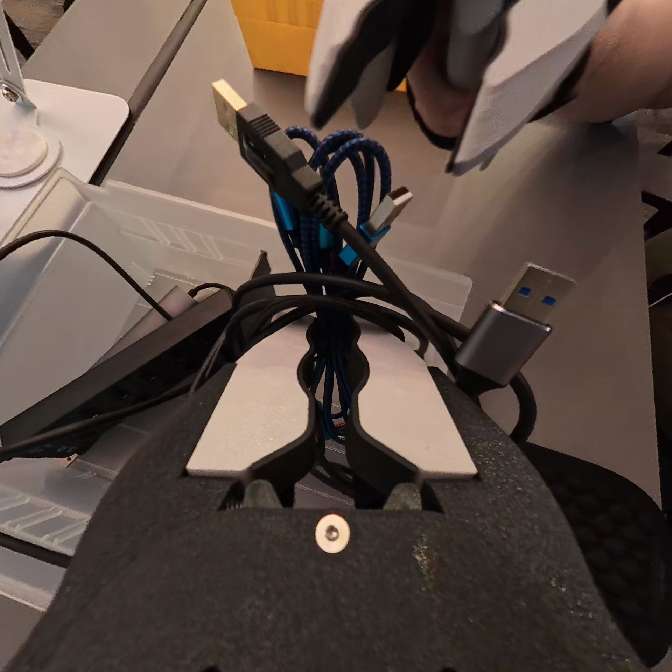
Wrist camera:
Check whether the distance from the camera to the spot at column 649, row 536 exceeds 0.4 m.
no

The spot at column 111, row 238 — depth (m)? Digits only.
0.227

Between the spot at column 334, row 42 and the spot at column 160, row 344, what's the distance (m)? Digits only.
0.194

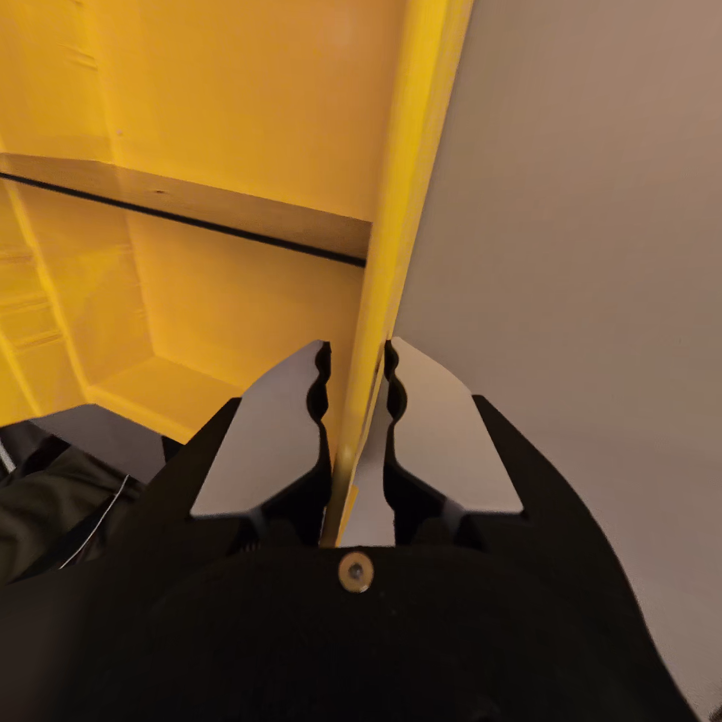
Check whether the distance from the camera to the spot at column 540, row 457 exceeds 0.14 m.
no

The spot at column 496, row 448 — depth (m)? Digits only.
0.077

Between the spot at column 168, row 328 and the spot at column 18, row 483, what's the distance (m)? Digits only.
0.446

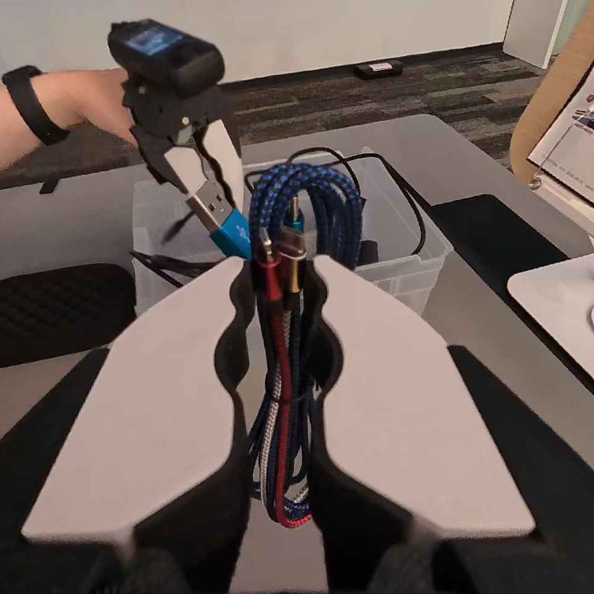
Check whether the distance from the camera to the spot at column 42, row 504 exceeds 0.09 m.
no

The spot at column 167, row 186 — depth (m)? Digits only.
0.553

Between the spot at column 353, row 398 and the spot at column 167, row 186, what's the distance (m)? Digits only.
0.514

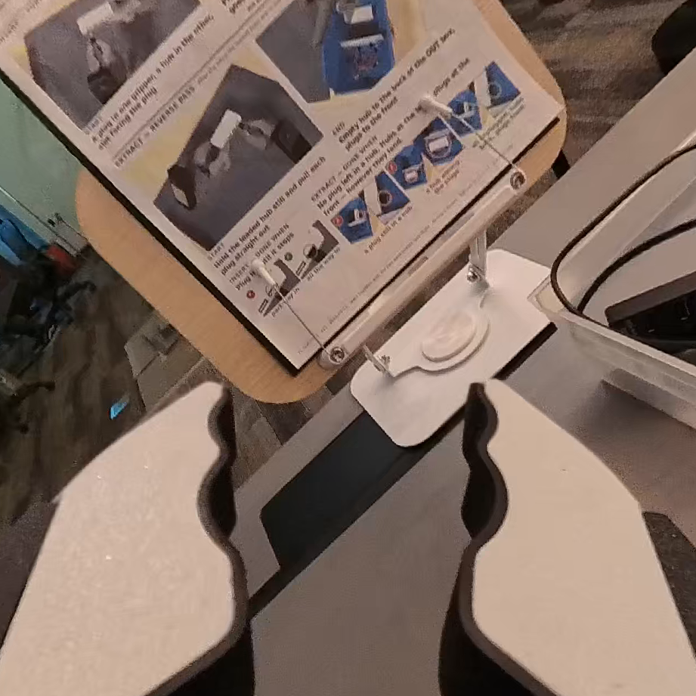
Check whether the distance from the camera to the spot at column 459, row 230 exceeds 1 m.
no

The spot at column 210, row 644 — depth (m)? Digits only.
0.067

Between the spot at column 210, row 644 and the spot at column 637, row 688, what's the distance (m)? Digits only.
0.048

